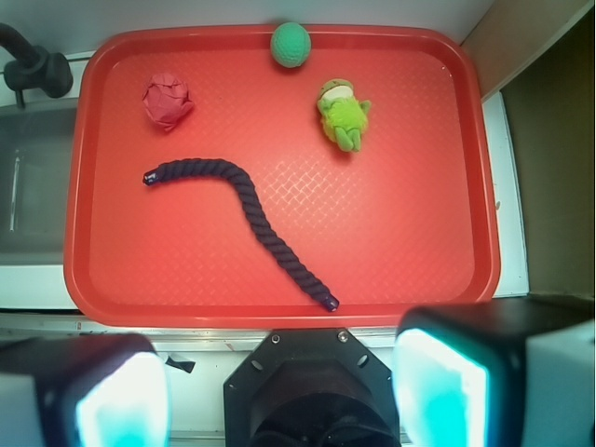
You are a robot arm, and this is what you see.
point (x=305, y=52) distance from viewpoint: 298 mm.
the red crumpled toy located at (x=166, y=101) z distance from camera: 277 mm.
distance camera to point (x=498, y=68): 281 mm.
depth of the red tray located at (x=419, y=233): 301 mm.
